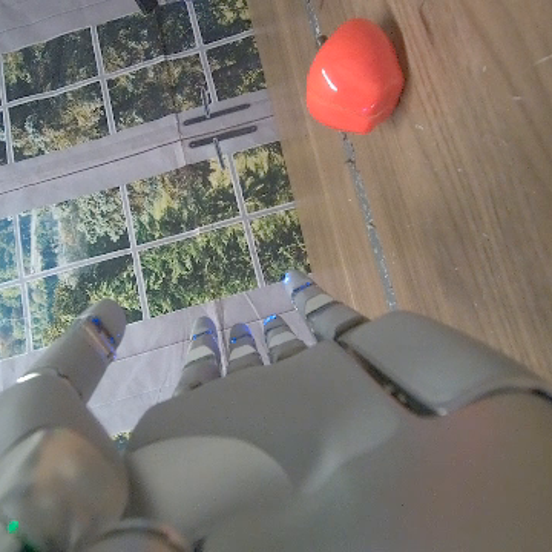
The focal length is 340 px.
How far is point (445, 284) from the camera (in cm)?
21.5
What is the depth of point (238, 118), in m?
0.621
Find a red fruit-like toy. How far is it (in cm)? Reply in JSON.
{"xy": [354, 75], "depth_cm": 20.7}
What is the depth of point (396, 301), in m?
0.286
